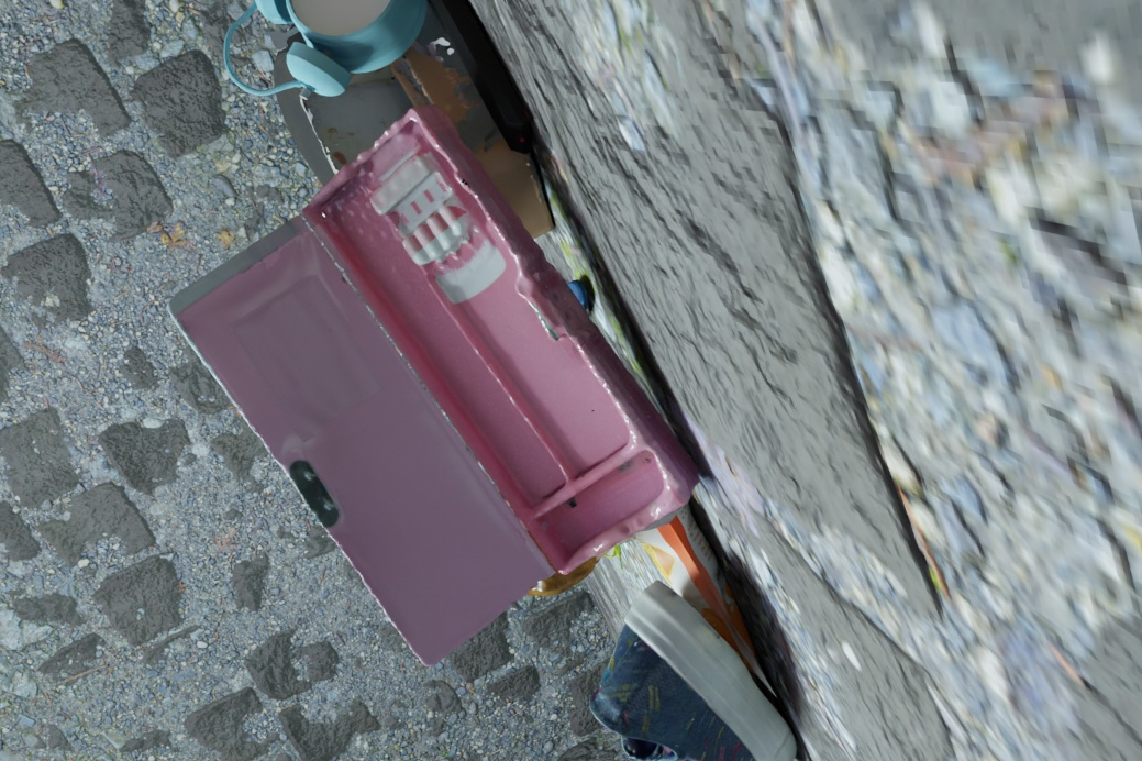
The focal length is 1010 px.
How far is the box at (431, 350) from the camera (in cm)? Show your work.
Edges: (318, 191), (584, 563)
Physical size ≈ 23.2 cm
Apparent size = √((584 − 318)² + (563 − 191)²) = 457 px
Depth = focal length × physical size / apparent size = 1010 × 23.2 / 457 = 51.3 cm
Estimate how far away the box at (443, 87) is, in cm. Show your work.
Edges: (427, 18), (553, 228)
Physical size ≈ 14.3 cm
Apparent size = √((553 − 427)² + (228 − 18)²) = 245 px
Depth = focal length × physical size / apparent size = 1010 × 14.3 / 245 = 59.0 cm
